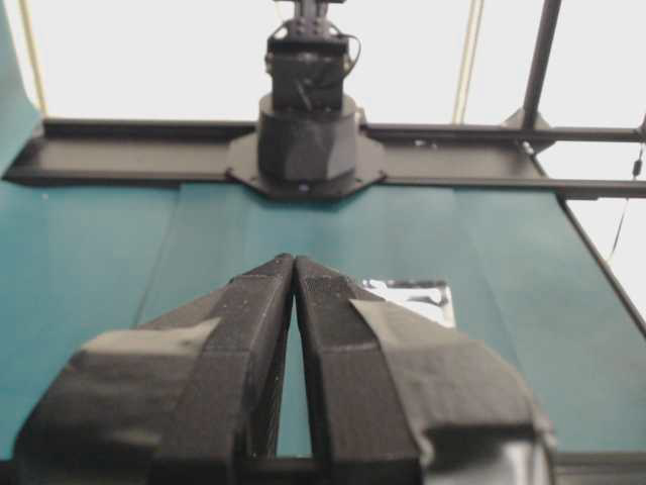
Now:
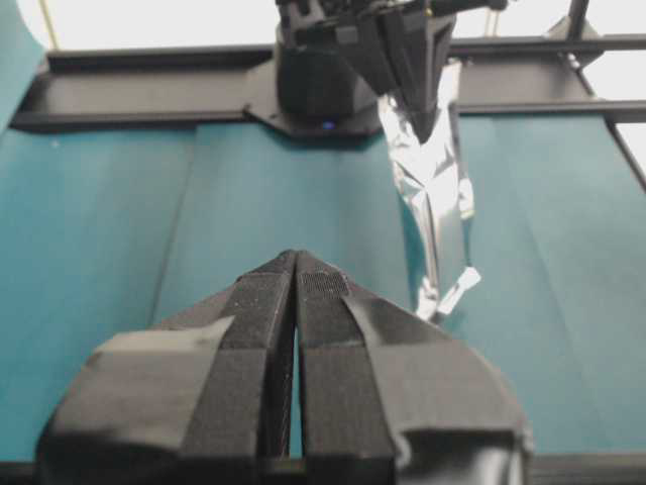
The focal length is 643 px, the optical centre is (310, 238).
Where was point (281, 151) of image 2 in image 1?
[259, 208]
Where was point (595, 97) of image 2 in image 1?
[547, 177]
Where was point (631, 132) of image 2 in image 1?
[579, 207]
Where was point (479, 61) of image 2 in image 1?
[443, 145]
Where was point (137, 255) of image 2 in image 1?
[118, 290]
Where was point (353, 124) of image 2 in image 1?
[327, 188]
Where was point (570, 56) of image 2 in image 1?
[525, 143]
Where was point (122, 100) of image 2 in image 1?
[112, 162]
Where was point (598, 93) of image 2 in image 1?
[549, 175]
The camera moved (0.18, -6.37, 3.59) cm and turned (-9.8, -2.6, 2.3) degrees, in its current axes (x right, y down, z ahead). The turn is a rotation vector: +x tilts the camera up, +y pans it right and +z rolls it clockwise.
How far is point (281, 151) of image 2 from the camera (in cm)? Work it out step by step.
Match in image 1: (259, 208)
Lens distortion: small
With the camera's turn undone = (259, 208) rotated by (9.8, 2.6, -2.3) degrees = (284, 98)
Parallax in y = 98 - 151 = -53 px
Pixels from centre = 98 - 238 = -140 px
Depth = (focal length × move down - pixels from centre × move ahead) / parallax = (643 × (-6.37) - (-140) × 3.59) / (-53) = (-4095.91 - (-502.6)) / (-53) = -3593.31 / (-53) = 67.8 cm
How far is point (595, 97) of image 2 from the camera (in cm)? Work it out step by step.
Match in image 1: (547, 177)
Lens distortion: small
With the camera's turn undone = (547, 177) rotated by (9.8, 2.6, -2.3) degrees = (584, 50)
Parallax in y = 50 - 97 = -47 px
Pixels from centre = 50 - 238 = -188 px
Depth = (focal length × move down - pixels from centre × move ahead) / parallax = (643 × (-6.37) - (-188) × 3.59) / (-47) = (-4095.91 - (-674.92)) / (-47) = -3420.99 / (-47) = 72.8 cm
